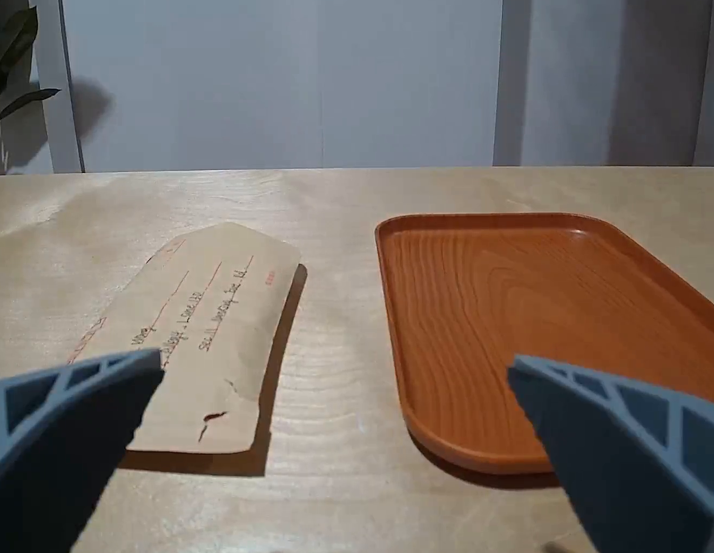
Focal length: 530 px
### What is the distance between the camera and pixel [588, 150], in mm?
1716

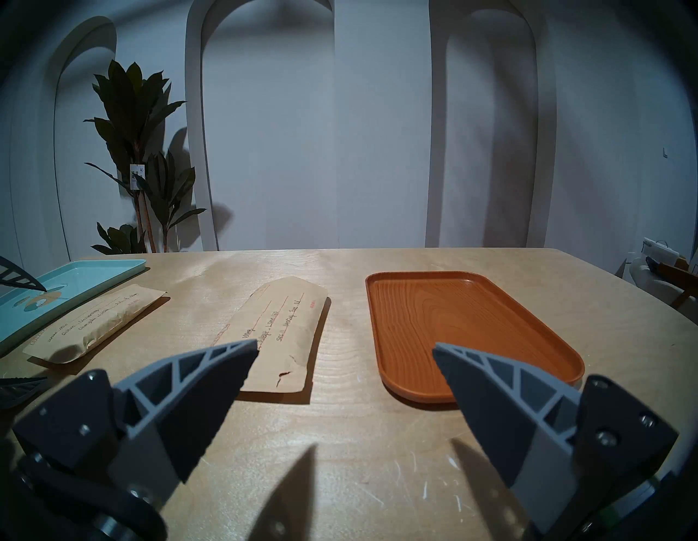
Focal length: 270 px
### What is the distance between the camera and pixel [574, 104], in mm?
1282

